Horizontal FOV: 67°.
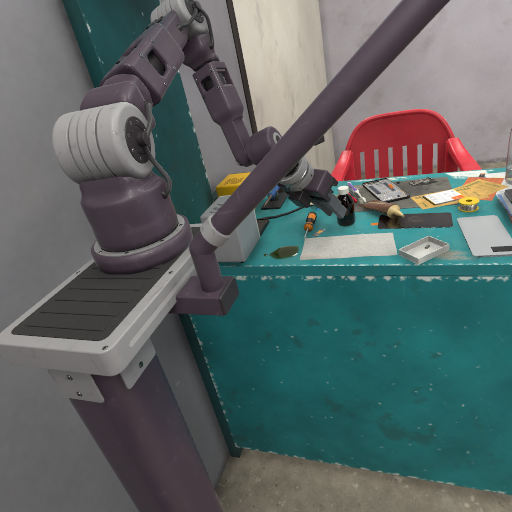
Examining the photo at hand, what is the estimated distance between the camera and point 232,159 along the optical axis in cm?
137.8

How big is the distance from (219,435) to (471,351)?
811 millimetres

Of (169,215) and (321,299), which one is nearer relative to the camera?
(169,215)

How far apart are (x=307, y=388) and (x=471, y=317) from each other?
447 mm

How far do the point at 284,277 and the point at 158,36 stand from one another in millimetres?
514

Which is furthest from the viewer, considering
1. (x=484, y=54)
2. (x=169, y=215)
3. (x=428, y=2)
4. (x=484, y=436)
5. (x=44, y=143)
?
(x=484, y=54)

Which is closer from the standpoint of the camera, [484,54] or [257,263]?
[257,263]

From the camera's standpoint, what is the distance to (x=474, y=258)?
28.61 inches

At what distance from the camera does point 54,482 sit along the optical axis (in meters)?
0.66

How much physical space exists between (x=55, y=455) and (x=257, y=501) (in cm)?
72.8

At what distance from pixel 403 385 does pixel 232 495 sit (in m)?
0.67

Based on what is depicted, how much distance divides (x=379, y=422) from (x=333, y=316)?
1.166 feet

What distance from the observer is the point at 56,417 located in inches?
26.38

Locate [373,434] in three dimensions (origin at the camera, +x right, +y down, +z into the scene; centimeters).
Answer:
(31.4, 47.7, 103.5)

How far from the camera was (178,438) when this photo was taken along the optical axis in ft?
1.63

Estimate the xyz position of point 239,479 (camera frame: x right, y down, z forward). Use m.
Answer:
(-0.053, 0.714, 1.238)

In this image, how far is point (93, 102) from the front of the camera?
1.466ft

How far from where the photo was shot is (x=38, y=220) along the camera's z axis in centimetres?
64.3

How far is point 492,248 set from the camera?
2.405 feet

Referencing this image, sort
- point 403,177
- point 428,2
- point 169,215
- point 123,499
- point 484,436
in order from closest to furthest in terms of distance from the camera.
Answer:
point 428,2 → point 169,215 → point 123,499 → point 484,436 → point 403,177

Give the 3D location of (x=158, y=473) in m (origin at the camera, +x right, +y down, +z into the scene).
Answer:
(-0.118, 0.262, 0.468)

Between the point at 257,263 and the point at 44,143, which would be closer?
the point at 44,143

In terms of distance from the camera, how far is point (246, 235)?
0.88m
